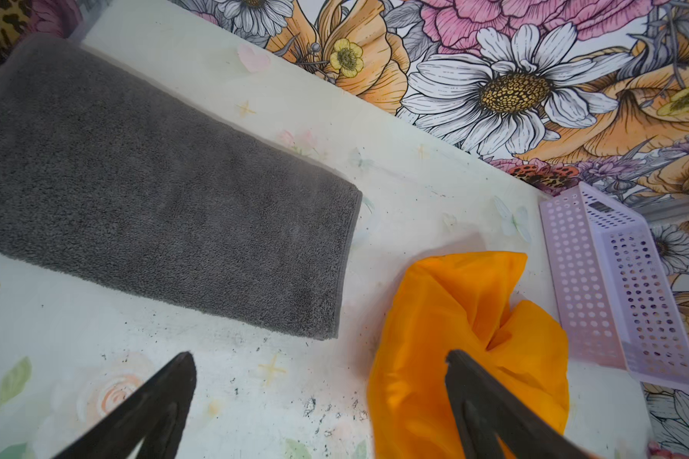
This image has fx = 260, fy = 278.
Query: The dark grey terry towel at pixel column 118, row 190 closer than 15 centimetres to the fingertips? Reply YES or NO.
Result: NO
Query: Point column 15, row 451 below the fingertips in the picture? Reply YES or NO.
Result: YES
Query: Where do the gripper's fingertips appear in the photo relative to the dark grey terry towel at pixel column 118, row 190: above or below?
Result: below
